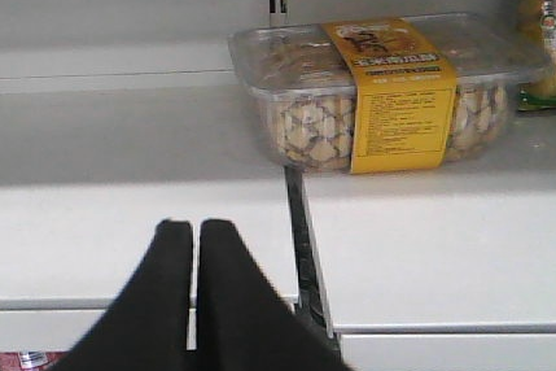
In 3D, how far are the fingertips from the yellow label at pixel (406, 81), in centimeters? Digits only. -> 39.7
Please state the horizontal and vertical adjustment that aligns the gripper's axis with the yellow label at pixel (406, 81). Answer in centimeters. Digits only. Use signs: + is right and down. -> (15.9, 8.6)
